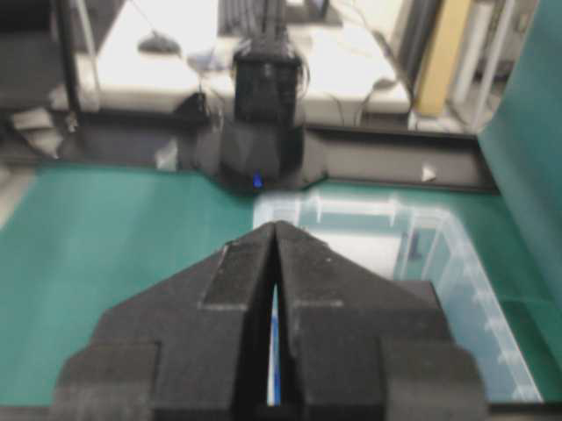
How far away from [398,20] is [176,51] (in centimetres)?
75.8

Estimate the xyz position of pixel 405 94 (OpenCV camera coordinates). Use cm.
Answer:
(24.7, -24.1, 110.7)

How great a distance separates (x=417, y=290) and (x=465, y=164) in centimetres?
42.7

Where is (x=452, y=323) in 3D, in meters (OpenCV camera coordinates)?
(0.153, 0.092, 0.500)

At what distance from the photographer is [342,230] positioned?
53.7 cm

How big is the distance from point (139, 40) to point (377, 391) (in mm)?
1227

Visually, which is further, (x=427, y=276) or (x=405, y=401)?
(x=427, y=276)

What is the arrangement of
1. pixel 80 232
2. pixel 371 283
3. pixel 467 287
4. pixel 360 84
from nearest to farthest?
pixel 371 283, pixel 467 287, pixel 80 232, pixel 360 84

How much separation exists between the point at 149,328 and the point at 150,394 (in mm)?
11

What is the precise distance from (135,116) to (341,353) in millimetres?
853

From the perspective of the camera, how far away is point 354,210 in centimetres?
52.5

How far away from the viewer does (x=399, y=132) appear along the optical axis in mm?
898

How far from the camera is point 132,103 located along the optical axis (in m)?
1.04

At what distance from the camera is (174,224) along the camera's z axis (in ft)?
2.33

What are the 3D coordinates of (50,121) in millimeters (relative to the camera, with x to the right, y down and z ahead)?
(-348, -149, 875)

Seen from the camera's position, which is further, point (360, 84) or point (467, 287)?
point (360, 84)

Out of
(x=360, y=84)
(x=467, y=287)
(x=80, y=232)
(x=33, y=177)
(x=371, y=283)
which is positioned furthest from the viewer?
(x=360, y=84)

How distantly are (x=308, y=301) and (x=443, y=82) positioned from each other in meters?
2.02

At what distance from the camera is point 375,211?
0.53m

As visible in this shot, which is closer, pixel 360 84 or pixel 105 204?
pixel 105 204

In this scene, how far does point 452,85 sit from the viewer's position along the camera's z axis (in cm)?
220.6

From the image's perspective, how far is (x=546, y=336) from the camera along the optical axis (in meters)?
0.61

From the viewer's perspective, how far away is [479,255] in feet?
2.33
